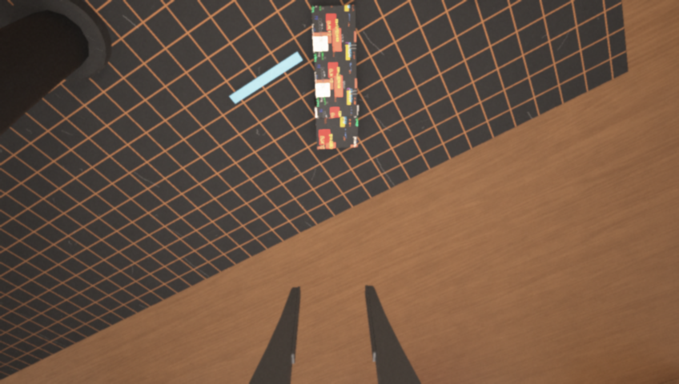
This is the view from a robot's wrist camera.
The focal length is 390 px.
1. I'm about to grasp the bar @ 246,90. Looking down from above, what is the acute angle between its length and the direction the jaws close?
31 deg.
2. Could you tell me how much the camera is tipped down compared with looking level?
52 deg.
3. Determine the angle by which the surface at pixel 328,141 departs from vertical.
90 deg.
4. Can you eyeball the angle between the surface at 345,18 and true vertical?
75 deg.
